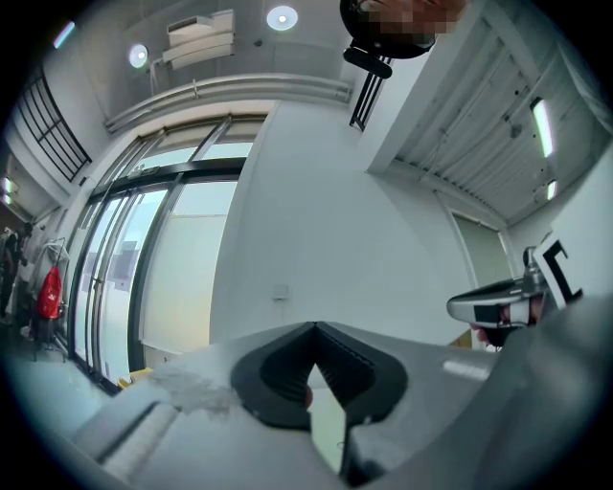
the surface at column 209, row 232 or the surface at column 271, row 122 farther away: surface at column 271, row 122
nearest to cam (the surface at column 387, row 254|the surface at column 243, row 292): surface at column 243, row 292
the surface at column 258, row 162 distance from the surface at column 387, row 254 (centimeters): 132
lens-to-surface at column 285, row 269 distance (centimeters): 82
